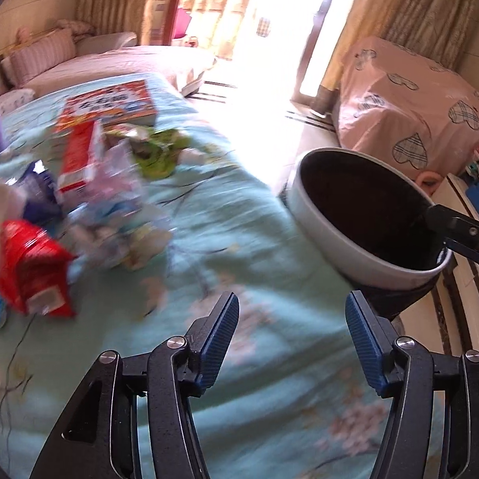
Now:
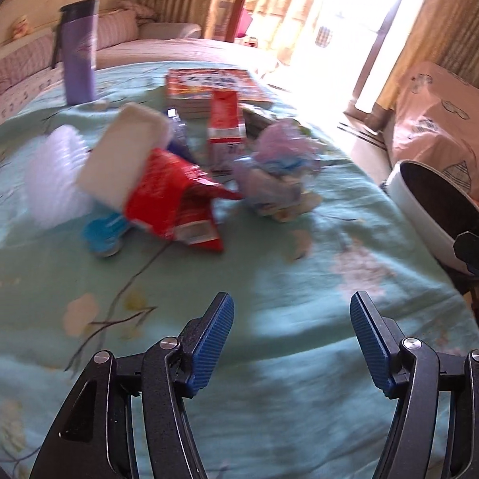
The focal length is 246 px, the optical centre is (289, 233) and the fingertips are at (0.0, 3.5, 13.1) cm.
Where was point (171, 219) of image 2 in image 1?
[18, 295]
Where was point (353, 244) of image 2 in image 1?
[220, 283]
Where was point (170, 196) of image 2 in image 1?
[11, 274]
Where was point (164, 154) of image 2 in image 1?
[8, 228]
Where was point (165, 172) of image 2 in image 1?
[7, 249]
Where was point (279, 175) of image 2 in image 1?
[96, 228]
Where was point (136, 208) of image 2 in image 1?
[0, 284]
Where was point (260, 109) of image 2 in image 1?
[135, 127]
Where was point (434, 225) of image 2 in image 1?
[337, 238]
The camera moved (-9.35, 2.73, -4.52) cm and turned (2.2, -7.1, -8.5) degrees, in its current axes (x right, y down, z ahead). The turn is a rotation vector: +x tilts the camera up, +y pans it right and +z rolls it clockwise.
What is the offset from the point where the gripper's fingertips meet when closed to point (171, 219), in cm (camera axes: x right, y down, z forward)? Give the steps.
In image 1: (18, 295)
Lens distortion: too large to triangulate
Estimated depth ≈ 14.2 cm
Right of the camera ≈ -7.4 cm
Down from the camera ≈ -0.9 cm
From the fingertips = (right, down, depth) − fingertips = (-7.4, -0.9, 14.2) − (0.0, 3.5, 13.1) = (-7.4, -4.4, 1.1) cm
Between the fingers? no
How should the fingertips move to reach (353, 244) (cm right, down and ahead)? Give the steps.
In image 1: (220, 283)
Lens distortion: small
With the camera's turn undone = (220, 283) rotated by (-2.2, 7.1, 8.5) degrees = (244, 283)
Disparity in x = 244 − 353 = -109 px
Pixels from centre = 244 − 289 = -45 px
Depth = (focal length × move right − pixels from centre × move ahead) / disparity = (246 × (-9.35) − (-45) × (-4.52)) / (-109) = (-2300.1 − 203.4) / (-109) = -2503.5 / (-109) = 23.0 cm
Right of the camera ≈ 6.2 cm
Down from the camera ≈ 1.0 cm
From the fingertips = (right, down, depth) − fingertips = (6.2, 1.0, 23.0) − (0.0, 3.5, 13.1) = (6.2, -2.5, 9.9) cm
Between the fingers? no
